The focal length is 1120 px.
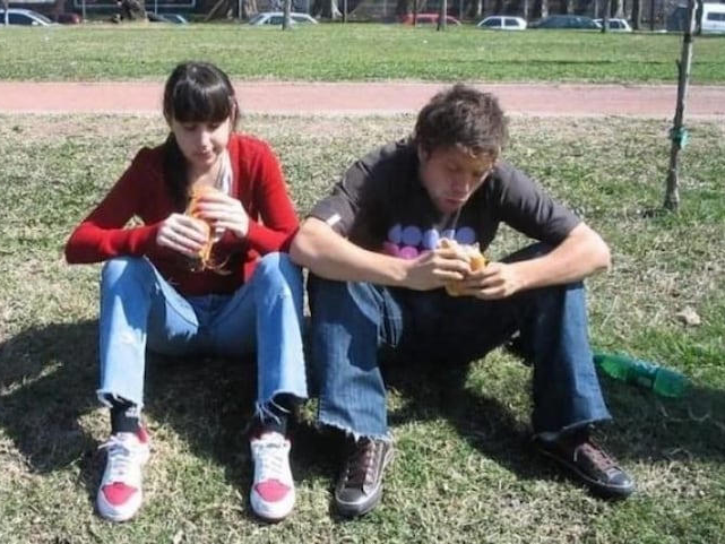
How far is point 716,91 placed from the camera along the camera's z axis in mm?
12474

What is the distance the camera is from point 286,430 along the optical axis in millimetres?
3140

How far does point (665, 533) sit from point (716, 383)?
919 millimetres

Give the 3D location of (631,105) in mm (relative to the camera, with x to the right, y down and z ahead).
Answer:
(2516, -1554, 10511)

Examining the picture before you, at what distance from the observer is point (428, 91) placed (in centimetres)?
1193

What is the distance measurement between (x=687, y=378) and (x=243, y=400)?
1455mm

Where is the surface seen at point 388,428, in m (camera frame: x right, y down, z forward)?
(0.08, 0.45, 3.25)

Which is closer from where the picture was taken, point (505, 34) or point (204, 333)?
point (204, 333)

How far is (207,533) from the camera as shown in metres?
2.85

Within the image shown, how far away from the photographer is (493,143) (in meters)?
2.87

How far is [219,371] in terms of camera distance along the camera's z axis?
11.6ft

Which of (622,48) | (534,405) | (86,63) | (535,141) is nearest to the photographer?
(534,405)

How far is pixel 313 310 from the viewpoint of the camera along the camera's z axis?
3038mm

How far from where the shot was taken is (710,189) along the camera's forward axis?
6.18 metres

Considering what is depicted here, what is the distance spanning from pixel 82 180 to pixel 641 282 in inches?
126

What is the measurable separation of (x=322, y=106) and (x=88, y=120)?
2.30 m

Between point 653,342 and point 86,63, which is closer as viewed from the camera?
point 653,342

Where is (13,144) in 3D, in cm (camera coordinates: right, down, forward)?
(-228, -83, 728)

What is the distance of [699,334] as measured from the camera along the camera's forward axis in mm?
4079

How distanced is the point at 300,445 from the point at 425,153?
2.97 ft

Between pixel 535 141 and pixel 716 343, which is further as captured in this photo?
pixel 535 141

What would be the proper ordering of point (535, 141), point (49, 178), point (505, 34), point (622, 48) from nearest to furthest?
point (49, 178) < point (535, 141) < point (622, 48) < point (505, 34)

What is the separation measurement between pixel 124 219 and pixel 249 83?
9.69 meters
